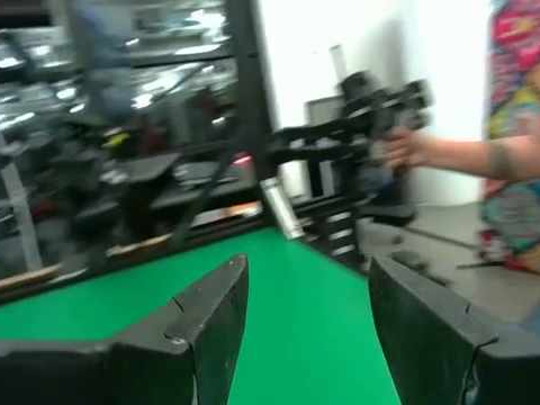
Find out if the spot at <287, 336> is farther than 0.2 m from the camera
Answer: yes
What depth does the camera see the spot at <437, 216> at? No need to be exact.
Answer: about 3.0 m
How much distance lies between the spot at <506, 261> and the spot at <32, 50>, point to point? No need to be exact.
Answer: about 3.6 m
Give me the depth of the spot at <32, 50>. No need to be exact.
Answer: about 2.9 m
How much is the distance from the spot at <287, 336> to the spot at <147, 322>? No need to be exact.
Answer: about 0.4 m
